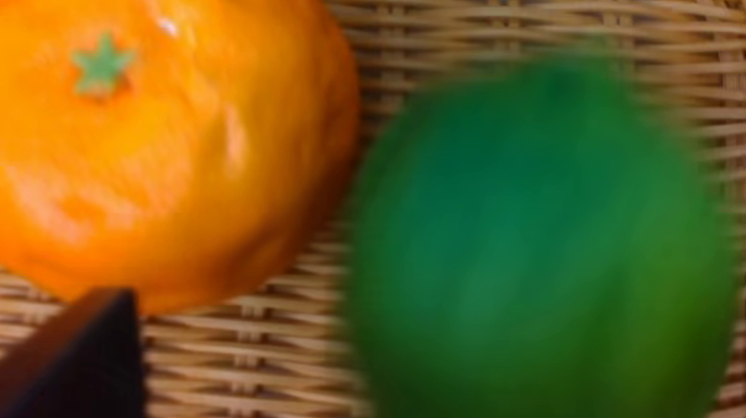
Relative to the gripper, how far over to the left or right is the orange?
49 mm to the left
Suppose you drive the end effector forward by 60 mm. Would you still come up short of the orange?
Nope
